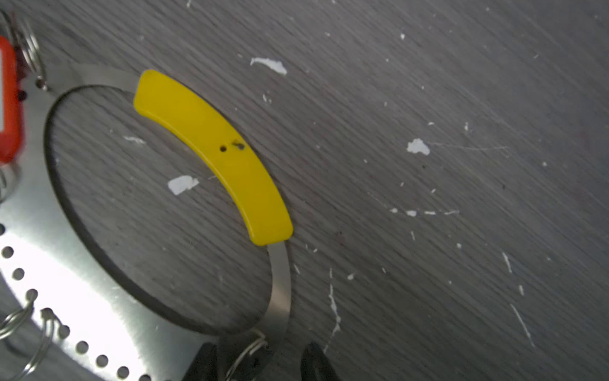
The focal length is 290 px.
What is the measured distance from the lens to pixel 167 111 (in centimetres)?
10.5

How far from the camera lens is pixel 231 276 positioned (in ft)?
0.364

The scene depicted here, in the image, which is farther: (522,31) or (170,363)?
(522,31)

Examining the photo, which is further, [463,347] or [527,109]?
[527,109]

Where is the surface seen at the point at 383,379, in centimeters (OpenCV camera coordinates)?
(3.2, 7.4, 12.6)

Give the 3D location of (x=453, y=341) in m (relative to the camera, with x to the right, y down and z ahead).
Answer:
(0.064, 0.063, 0.137)

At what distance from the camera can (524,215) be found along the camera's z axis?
0.155 meters

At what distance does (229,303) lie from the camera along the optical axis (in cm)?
11.0

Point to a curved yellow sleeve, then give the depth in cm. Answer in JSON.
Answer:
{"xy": [212, 152], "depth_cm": 10.8}

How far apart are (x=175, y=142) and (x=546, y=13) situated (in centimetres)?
19.7

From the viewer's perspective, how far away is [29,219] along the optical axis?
0.089 m

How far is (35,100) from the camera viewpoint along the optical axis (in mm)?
94

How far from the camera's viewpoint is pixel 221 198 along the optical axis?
11.3 centimetres

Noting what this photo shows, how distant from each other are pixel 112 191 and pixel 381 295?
0.117 m

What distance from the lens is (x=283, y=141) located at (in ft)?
0.402

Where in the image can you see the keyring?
(84, 289)

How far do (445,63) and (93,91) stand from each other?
0.158 metres

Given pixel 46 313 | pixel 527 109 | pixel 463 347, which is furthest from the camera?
pixel 527 109

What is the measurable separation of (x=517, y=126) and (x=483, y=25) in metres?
0.050
